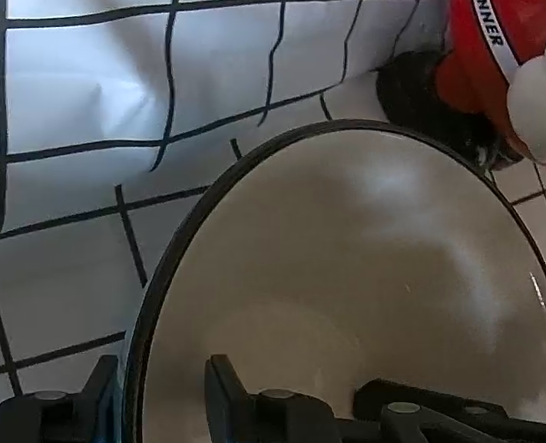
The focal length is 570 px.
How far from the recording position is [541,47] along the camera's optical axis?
173 mm

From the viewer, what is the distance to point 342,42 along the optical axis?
20.7cm

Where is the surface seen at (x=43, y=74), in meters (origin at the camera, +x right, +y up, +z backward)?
(-0.050, 0.034, -0.119)

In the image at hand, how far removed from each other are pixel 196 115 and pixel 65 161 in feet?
0.134

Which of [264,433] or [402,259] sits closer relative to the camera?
[264,433]

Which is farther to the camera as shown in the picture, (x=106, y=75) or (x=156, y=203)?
(x=156, y=203)

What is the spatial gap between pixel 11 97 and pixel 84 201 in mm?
48

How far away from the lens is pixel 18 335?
14.9cm

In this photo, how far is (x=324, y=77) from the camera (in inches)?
8.35

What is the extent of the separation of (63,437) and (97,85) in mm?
81

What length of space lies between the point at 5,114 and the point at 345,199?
9.2 centimetres

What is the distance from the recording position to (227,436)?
10.3cm

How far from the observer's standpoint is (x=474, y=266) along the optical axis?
173 millimetres

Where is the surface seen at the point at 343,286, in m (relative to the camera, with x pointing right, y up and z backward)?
(0.021, -0.019, -0.172)

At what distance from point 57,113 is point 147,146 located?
0.030 metres

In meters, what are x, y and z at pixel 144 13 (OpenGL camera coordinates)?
(-0.029, 0.050, -0.129)

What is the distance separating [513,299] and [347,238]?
58 mm

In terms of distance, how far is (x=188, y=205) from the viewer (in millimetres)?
186

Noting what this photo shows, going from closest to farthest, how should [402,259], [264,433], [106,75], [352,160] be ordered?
[264,433] → [106,75] → [352,160] → [402,259]

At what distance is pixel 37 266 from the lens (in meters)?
0.157

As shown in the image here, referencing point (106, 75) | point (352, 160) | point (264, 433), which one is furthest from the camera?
point (352, 160)

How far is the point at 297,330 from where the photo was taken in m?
0.168

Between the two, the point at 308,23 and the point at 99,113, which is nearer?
the point at 99,113
